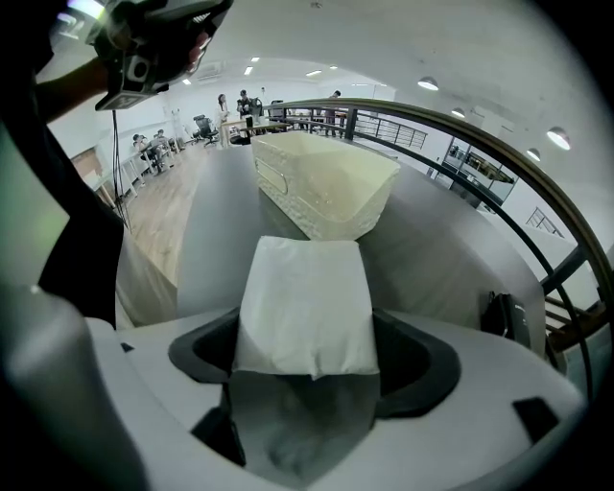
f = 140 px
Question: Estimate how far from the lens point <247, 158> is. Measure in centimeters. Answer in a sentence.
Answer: From the viewpoint of this photo, point <247, 158> is 47.3 centimeters away.

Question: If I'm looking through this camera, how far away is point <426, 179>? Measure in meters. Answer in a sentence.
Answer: Along the camera's viewing axis, point <426, 179> is 0.471 meters out.

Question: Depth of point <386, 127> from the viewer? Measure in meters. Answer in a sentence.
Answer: Point <386, 127> sits 3.992 meters from the camera.

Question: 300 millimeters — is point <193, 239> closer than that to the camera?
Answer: yes

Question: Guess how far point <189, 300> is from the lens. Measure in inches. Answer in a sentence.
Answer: From the lens, point <189, 300> is about 5.3 inches away.

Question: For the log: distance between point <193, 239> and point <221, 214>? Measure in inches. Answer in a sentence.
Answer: The 3D distance between point <193, 239> and point <221, 214> comes to 2.7 inches.

